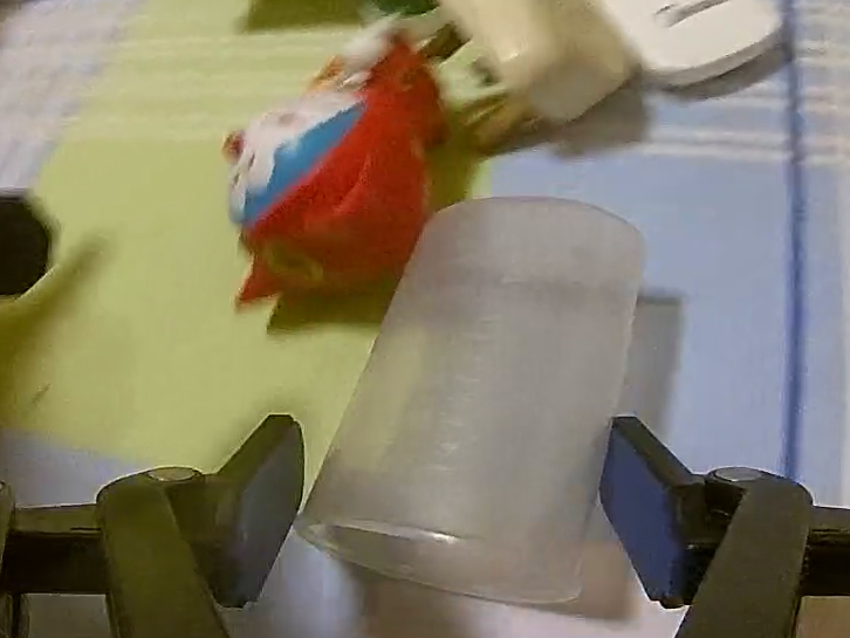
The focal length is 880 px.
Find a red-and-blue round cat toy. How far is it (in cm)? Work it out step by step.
Position in the image: (338, 167)
Endpoints: (230, 174), (428, 156)
Size in pixels = √((428 − 230)² + (174 − 156)²) = 199 px
Real size ≈ 4.2 cm
Distance from the camera = focal length × real size / size in pixels = 880 × 4.2 / 199 = 18.6 cm
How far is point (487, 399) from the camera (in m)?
0.130
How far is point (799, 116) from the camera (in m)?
0.209
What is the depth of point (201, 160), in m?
0.244
